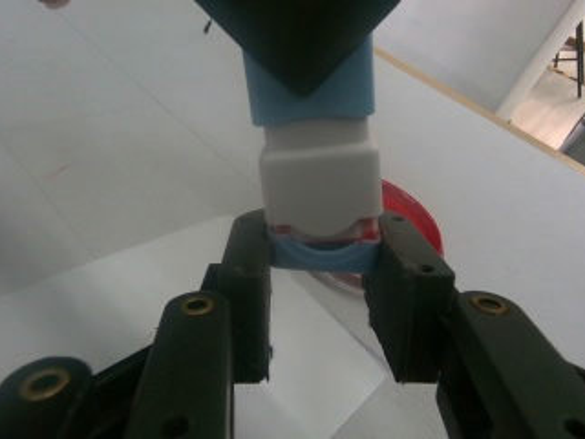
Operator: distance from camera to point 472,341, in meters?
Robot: approx. 0.063 m
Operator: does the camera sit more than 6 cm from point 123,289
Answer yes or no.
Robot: yes
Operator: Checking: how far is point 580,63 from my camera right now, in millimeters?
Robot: approx. 3547 mm
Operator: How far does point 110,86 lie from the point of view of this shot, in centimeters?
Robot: approx. 24.3 cm
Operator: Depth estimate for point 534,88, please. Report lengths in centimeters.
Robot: approx. 321.6 cm
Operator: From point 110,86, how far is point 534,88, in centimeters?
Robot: approx. 374.2 cm
